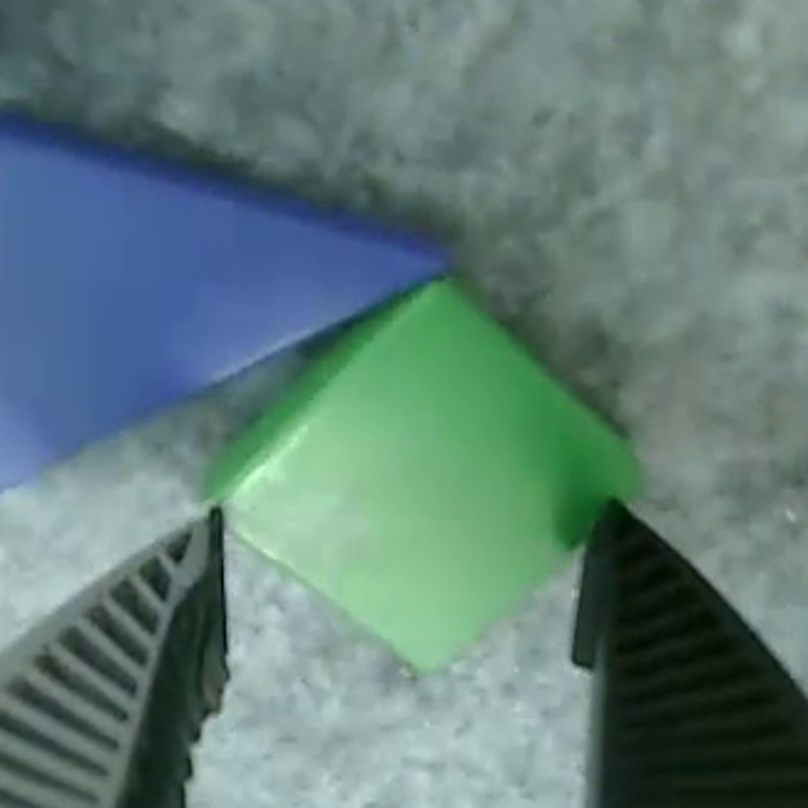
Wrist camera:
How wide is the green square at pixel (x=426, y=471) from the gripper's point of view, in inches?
1.3 in

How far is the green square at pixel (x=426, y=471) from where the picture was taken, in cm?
11.7 cm

